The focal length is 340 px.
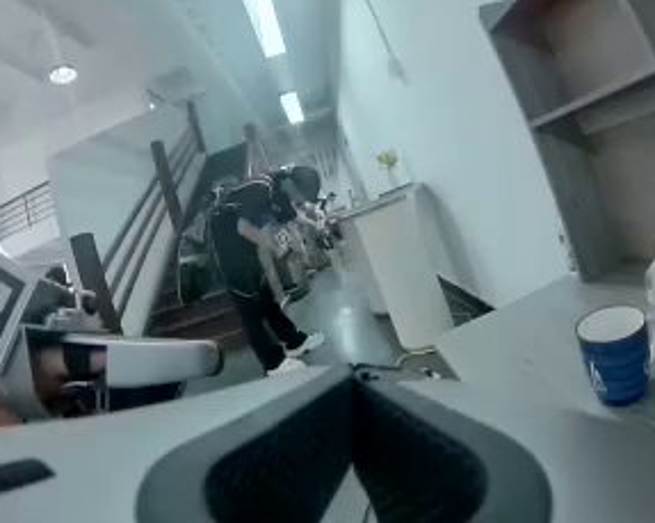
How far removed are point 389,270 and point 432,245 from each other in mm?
694

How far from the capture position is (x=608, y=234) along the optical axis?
586 millimetres

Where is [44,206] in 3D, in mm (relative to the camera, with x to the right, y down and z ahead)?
(-2926, -449, 3008)

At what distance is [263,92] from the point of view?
3593 mm

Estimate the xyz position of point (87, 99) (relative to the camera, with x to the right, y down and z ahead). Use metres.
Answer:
(-2.476, -1.535, 2.876)

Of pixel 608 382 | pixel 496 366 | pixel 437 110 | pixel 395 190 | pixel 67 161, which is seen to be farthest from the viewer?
pixel 67 161

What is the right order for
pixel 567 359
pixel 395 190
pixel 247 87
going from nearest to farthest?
pixel 567 359 → pixel 395 190 → pixel 247 87

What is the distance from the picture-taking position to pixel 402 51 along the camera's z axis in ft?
4.52

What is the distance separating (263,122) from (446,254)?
2.71 meters

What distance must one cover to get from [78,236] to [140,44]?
171.1 centimetres

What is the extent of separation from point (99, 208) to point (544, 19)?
361.5 centimetres

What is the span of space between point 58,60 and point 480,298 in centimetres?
358.5

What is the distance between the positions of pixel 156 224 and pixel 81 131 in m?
1.28

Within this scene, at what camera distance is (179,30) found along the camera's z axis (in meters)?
2.14

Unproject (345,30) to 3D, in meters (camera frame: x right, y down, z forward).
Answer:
(0.112, -1.661, 2.132)

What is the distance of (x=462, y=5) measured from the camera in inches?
30.82

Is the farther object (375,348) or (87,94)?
(87,94)

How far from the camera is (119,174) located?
10.786 feet

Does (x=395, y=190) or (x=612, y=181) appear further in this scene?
(x=395, y=190)

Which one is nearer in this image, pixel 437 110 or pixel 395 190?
pixel 437 110

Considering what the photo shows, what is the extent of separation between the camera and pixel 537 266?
1018mm

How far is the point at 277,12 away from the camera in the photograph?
240.2cm

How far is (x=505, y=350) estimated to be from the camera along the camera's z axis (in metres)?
0.53
